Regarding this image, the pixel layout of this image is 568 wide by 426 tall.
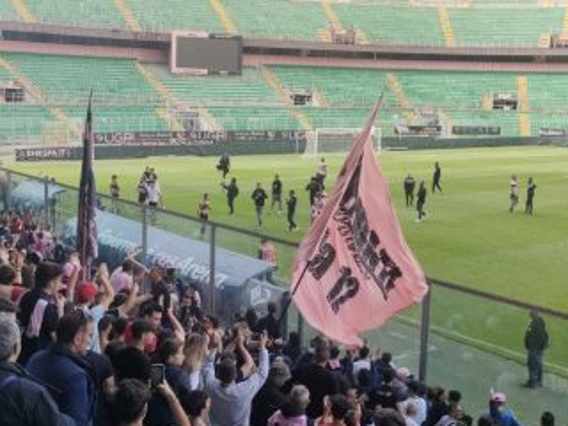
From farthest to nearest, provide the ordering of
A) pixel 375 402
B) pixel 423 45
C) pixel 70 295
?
pixel 423 45 > pixel 70 295 > pixel 375 402

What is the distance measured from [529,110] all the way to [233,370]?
214ft

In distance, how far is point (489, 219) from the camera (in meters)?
27.3

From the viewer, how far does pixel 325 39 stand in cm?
7158

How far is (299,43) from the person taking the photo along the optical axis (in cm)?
6878

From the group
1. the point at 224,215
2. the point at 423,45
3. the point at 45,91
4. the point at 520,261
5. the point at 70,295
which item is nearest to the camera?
the point at 70,295

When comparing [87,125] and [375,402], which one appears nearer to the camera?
[375,402]

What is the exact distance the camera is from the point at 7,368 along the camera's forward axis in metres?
3.99

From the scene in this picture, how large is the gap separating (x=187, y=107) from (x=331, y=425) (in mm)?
52949

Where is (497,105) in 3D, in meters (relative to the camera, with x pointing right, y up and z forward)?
(17.71, 8.91, 69.57)

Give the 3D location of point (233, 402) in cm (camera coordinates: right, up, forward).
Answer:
(-39, -144, 638)

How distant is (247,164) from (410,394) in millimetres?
37491

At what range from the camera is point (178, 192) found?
107ft

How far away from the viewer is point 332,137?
55238mm

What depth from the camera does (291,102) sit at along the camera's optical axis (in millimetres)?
64573

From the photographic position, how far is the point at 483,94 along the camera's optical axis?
70.3m

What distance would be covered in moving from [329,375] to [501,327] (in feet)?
11.9

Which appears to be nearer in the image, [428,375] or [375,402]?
[375,402]

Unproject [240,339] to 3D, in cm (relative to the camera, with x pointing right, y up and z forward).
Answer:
(-39, -113, 743)

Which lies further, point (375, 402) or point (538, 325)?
point (538, 325)

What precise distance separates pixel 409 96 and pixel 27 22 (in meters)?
30.7

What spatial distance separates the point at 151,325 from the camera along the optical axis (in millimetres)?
6727

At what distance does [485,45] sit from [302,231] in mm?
53551
